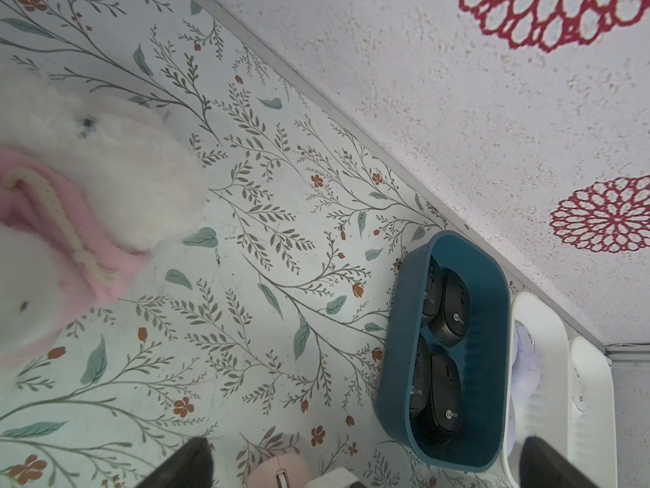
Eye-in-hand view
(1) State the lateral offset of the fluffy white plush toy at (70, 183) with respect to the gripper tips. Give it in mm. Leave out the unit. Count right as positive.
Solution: -154
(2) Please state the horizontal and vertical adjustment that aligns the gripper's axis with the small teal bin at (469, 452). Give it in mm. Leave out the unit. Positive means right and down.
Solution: [116, 264]
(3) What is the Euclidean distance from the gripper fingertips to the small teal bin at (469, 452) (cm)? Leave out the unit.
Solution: 34.3
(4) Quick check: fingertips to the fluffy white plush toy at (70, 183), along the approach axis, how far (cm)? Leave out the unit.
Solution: 10.5
